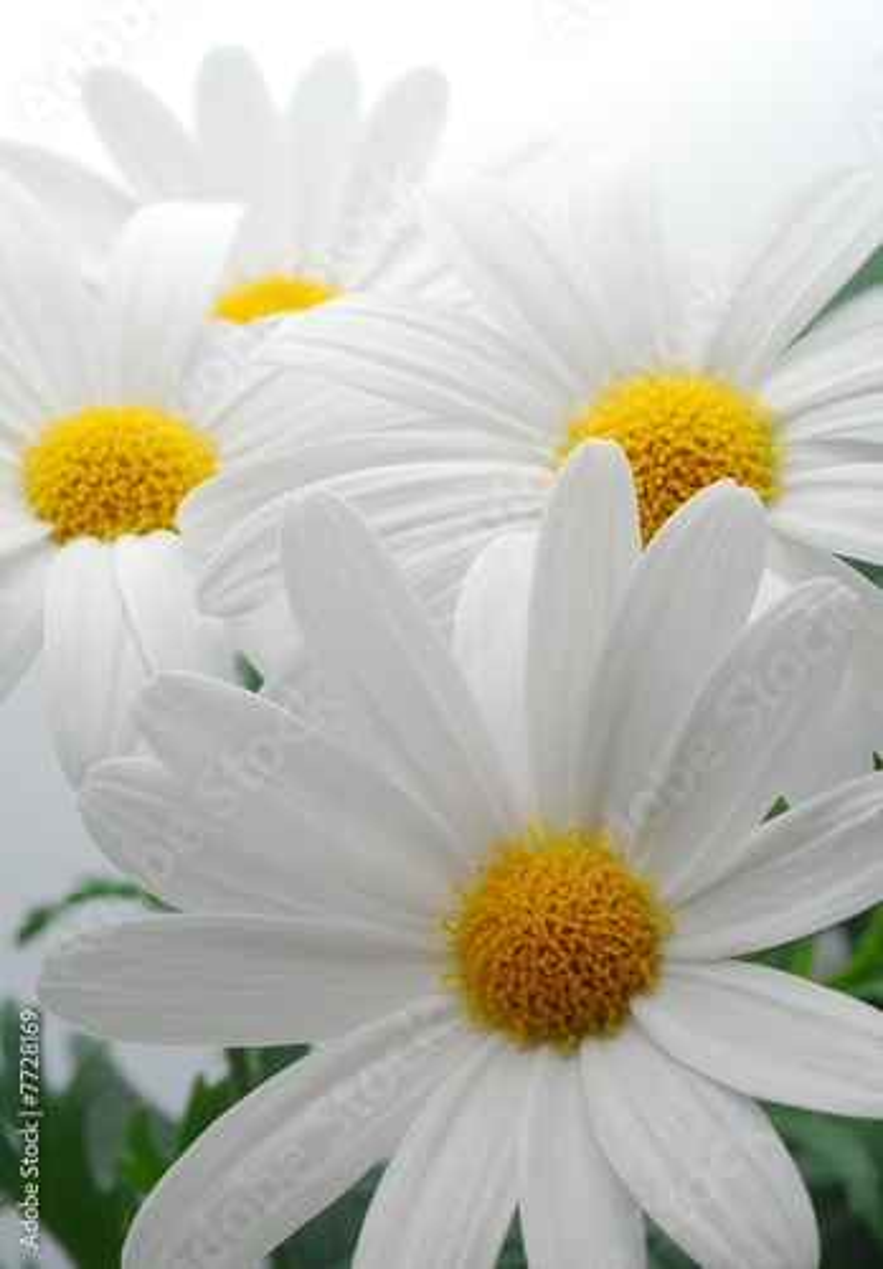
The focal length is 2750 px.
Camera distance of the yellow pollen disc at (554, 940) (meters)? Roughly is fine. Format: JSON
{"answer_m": 0.18}
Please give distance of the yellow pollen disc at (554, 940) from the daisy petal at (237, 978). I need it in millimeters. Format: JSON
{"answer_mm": 21}
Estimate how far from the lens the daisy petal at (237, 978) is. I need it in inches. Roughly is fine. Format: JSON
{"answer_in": 7}
